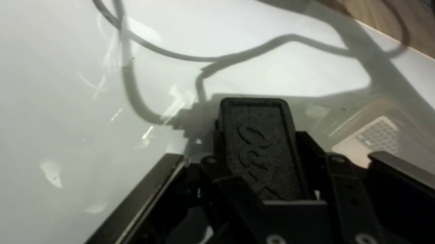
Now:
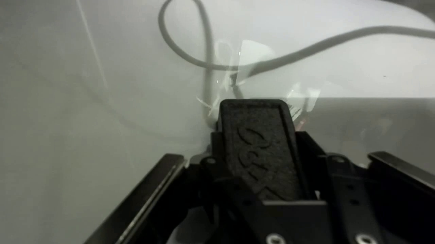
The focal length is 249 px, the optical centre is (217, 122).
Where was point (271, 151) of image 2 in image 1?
moved
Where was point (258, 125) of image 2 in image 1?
moved
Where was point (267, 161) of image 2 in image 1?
moved
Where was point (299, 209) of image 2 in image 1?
on the gripper
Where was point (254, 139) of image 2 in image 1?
moved
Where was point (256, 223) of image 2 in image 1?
on the gripper
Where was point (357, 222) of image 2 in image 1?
on the gripper
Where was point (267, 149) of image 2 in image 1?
moved
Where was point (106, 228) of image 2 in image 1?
on the gripper
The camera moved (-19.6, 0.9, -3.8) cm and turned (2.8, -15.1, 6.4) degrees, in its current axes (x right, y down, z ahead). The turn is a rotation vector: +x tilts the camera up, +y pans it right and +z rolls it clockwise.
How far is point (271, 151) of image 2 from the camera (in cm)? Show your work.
Match in image 1: it moved, so can't triangulate
Estimated depth ≈ 15.3 cm
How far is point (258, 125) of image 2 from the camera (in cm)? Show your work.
Match in image 1: it moved, so can't triangulate
Estimated depth ≈ 16.5 cm
